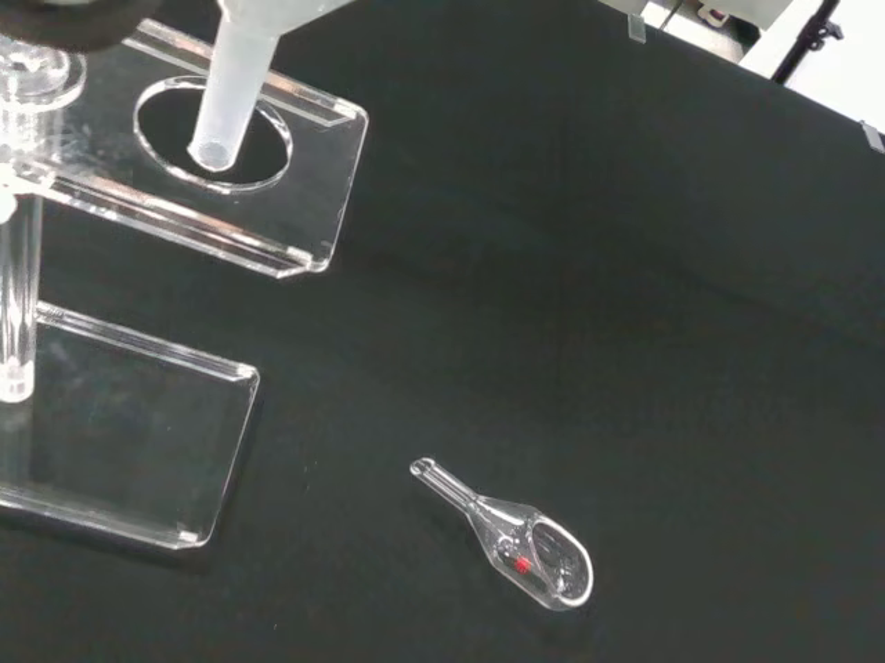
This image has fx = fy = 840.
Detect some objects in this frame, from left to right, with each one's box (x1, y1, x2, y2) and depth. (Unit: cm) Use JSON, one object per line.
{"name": "clear acrylic stand", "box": [0, 22, 366, 550], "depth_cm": 38.5}
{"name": "clear glass weighing funnel", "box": [411, 459, 593, 611], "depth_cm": 42.3}

